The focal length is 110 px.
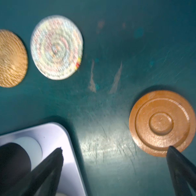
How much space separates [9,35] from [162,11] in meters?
0.294

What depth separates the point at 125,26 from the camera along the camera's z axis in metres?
0.177

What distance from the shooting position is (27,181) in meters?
0.070

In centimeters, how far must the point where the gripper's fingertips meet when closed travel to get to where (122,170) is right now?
15.8

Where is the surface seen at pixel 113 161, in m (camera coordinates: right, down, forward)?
(0.033, 0.116, 0.224)

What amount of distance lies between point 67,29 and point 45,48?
5.5 cm

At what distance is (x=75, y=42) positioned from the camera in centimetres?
20.0

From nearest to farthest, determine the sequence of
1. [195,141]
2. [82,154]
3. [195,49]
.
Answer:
[195,49] → [195,141] → [82,154]

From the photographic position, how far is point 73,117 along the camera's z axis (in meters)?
0.233

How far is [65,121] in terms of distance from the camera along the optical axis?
23.9 centimetres

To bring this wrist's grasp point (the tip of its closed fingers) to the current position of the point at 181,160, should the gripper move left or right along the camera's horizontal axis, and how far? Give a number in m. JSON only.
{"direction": "right", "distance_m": 0.045}

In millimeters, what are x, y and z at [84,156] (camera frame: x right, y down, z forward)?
(-24, 110, 239)

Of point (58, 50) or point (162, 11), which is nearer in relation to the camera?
point (162, 11)

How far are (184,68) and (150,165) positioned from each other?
177 millimetres

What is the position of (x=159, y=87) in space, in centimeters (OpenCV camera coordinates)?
(10.8, -1.8, 18.0)

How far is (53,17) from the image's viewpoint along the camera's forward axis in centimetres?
20.5

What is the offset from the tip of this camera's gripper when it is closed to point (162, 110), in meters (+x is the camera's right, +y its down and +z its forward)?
(0.100, -0.025, 0.081)

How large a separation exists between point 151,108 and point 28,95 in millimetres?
249

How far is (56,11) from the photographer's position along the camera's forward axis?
0.682ft

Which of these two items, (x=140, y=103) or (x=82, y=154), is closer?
(x=140, y=103)

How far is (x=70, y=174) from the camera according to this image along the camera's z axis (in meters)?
0.252

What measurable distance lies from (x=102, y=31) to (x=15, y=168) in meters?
0.256

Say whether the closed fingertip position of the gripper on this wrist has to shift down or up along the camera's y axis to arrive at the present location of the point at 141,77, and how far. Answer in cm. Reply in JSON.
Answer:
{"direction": "up", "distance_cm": 7.7}

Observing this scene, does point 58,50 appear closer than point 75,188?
Yes

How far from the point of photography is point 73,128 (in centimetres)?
23.6

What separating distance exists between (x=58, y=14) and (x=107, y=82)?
0.488ft

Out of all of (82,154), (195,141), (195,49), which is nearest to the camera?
(195,49)
